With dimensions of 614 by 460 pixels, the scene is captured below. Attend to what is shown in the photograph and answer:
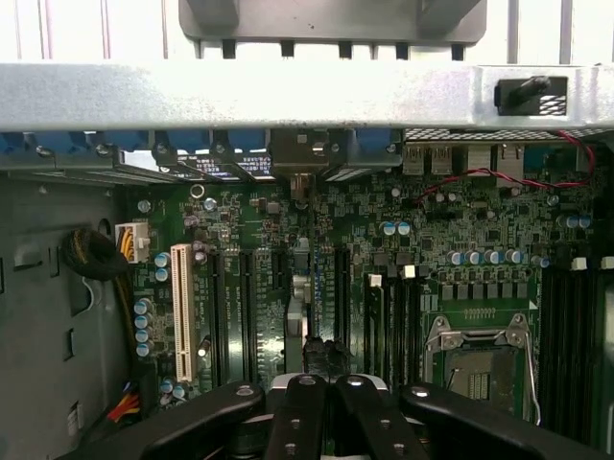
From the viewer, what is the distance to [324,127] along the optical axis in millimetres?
96

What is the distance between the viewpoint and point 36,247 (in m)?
0.163

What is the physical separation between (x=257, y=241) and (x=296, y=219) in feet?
0.095

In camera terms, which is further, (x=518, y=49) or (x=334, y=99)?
(x=518, y=49)

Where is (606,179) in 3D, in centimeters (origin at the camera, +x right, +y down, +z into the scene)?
(20.6, -3.8, 25.6)

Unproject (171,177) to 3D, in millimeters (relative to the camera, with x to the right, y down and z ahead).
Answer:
(-73, -31, 203)

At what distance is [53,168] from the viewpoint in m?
0.132

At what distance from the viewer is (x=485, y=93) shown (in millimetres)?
97

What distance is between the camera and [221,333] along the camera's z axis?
0.814 feet

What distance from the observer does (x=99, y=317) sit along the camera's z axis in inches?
8.50

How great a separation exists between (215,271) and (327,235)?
76 millimetres

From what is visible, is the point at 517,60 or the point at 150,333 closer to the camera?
the point at 150,333

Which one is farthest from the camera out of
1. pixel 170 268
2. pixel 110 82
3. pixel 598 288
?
pixel 598 288

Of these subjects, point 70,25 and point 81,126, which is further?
point 70,25

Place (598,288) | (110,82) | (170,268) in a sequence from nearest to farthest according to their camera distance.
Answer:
(110,82), (170,268), (598,288)

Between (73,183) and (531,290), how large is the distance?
0.288m

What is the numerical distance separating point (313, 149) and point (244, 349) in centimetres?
16.4

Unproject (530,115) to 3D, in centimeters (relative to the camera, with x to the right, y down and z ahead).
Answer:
(5.9, -3.1, 9.9)

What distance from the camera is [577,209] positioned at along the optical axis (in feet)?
0.843

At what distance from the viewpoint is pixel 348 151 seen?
13.6cm

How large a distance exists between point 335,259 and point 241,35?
163 millimetres

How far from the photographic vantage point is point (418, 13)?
0.834 feet

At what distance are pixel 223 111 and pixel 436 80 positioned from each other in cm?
5.4
